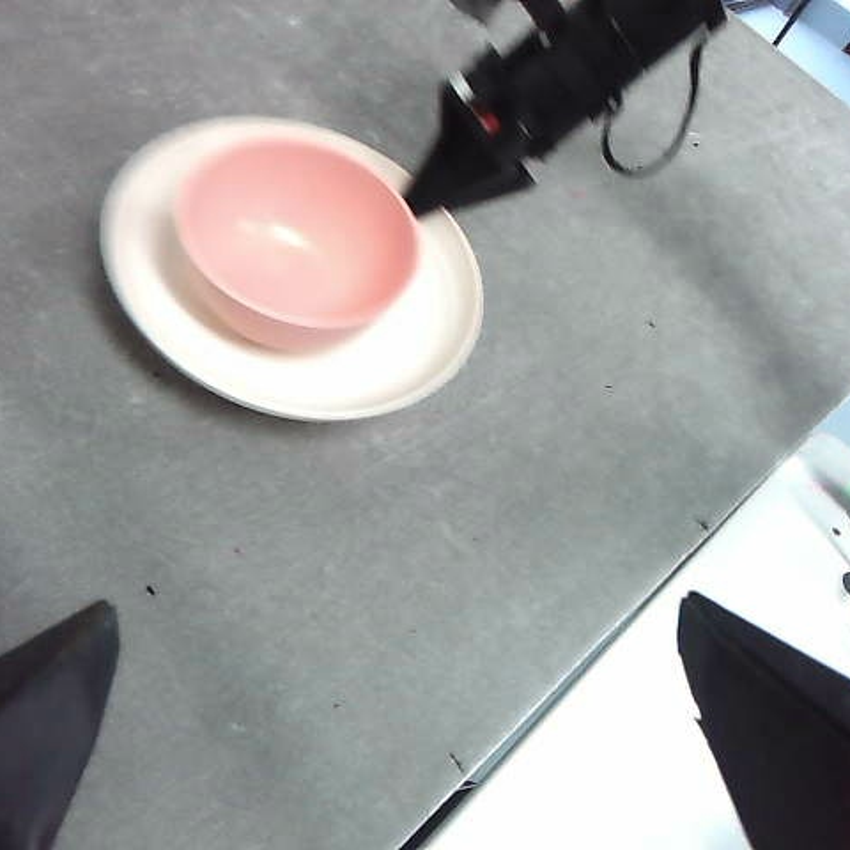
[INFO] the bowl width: 13 centimetres
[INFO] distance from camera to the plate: 46 centimetres
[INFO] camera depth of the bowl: 49 centimetres
